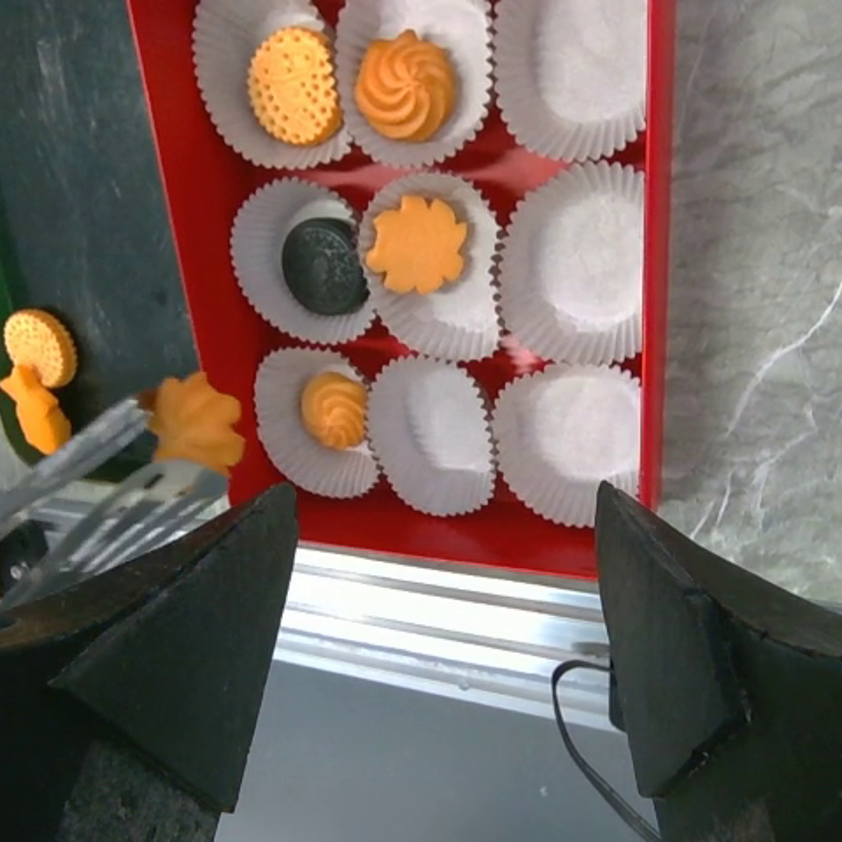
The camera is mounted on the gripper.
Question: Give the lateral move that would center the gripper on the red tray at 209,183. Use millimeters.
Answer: 111 mm to the left

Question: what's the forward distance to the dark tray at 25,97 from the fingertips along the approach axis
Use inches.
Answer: 11.3 in

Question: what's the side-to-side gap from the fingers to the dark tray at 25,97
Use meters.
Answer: 0.236 m to the left

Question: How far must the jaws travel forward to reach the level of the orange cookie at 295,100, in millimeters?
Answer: 219 mm

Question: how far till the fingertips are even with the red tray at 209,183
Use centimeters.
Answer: 19.5 cm

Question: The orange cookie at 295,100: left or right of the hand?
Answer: left

